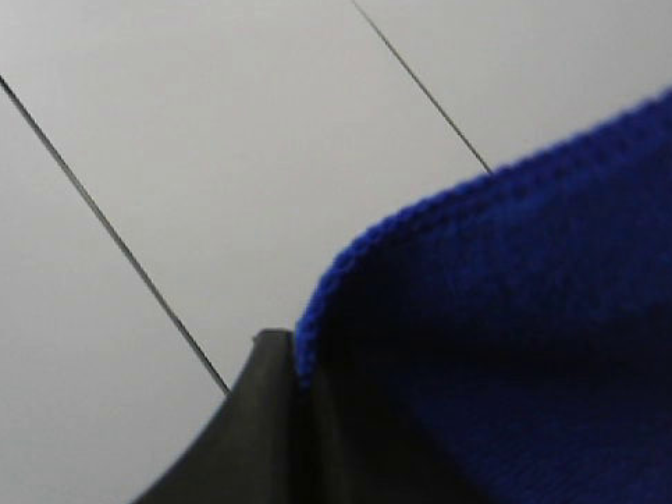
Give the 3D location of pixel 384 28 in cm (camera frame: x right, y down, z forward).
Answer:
(4.1, -18.9, 57.3)

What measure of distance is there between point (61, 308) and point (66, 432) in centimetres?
8.9

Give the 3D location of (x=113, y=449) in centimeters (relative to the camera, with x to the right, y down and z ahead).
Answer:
(-16.3, 14.3, 51.0)

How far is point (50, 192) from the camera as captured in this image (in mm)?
521

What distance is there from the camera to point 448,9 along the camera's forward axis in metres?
0.582

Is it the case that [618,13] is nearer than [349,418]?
No

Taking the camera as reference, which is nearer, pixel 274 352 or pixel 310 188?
pixel 274 352

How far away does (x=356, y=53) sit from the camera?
0.569 m

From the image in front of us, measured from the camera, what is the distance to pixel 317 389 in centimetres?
9.7

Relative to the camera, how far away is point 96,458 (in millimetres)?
507

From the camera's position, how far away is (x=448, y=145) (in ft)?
1.879

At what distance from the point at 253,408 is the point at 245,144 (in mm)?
475

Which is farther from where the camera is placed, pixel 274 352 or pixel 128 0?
pixel 128 0

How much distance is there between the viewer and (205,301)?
0.531 meters

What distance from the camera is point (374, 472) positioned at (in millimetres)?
77

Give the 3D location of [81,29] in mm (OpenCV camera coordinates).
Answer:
(-207, -180, 538)

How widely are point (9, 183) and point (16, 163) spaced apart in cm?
1.6

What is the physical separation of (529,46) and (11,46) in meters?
0.429

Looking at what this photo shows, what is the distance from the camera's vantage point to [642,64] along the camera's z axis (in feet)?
1.966

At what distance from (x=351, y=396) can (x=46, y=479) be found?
0.480 metres
